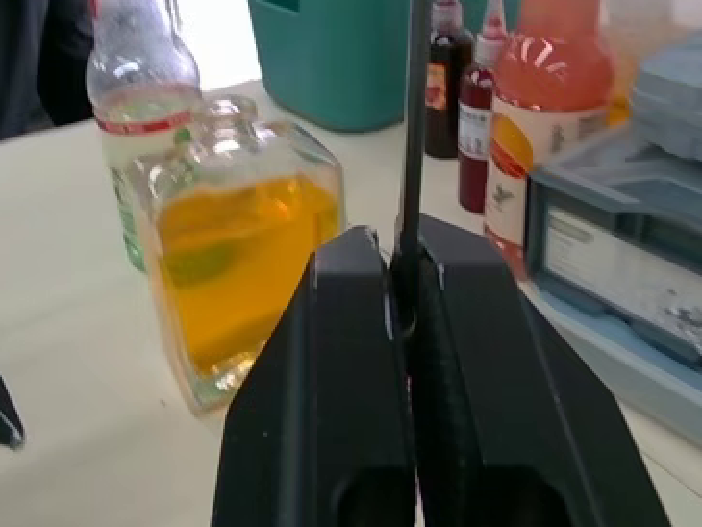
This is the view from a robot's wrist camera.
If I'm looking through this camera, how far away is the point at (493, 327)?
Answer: about 72 mm
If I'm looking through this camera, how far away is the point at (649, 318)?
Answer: about 337 mm
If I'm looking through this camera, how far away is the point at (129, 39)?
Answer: about 381 mm
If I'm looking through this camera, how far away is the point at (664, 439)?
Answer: about 339 mm
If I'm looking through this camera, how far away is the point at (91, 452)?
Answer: about 340 mm
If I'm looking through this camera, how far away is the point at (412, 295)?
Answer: about 82 mm
